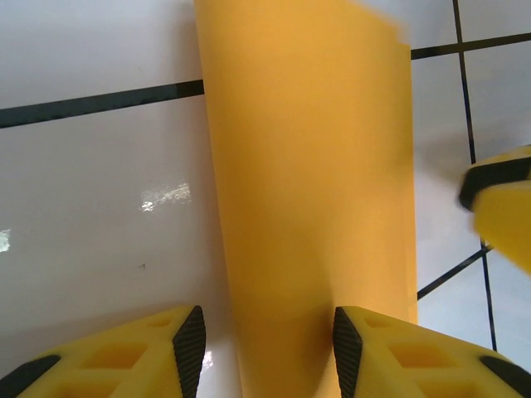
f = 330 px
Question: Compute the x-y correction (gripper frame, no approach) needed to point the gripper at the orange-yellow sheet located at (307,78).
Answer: 0.010 m to the right and 0.063 m up

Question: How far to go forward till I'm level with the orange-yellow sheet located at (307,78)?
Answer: 0.024 m

